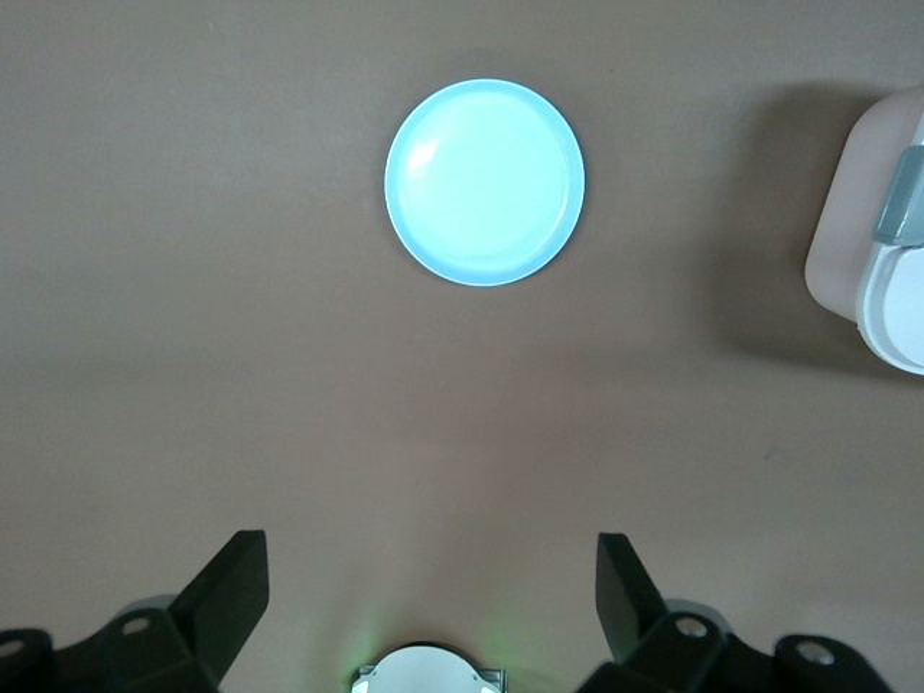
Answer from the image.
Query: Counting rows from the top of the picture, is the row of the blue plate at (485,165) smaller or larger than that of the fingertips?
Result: smaller
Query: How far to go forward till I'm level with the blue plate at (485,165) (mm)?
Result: 383 millimetres
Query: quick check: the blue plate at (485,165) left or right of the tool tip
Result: right
